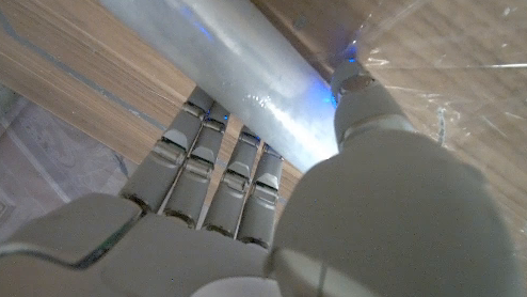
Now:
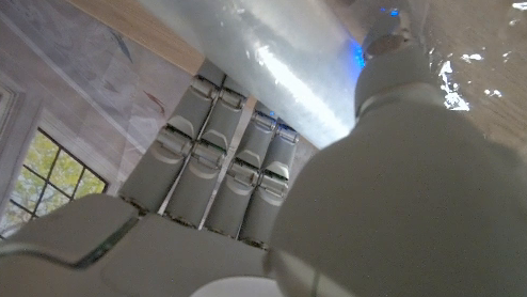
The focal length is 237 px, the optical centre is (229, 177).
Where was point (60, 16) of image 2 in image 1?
[69, 140]
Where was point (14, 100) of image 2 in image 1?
[0, 213]
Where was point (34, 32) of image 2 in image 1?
[41, 152]
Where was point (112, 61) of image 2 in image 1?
[110, 179]
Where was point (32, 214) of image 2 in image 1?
out of view
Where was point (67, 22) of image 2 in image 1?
[74, 145]
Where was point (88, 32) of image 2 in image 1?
[92, 153]
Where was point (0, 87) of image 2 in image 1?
out of view
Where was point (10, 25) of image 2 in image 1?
[20, 145]
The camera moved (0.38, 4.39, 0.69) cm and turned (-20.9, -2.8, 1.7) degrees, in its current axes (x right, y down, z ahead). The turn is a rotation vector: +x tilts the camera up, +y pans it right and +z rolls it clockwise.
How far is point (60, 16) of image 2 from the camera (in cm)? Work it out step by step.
In image 1: (69, 140)
Lens distortion: small, but non-square pixels can throw off triangulation
Estimated depth ≈ 45.6 cm
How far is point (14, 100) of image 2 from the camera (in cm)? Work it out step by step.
In image 1: (0, 213)
Lens distortion: small, but non-square pixels can throw off triangulation
Estimated depth ≈ 45.8 cm
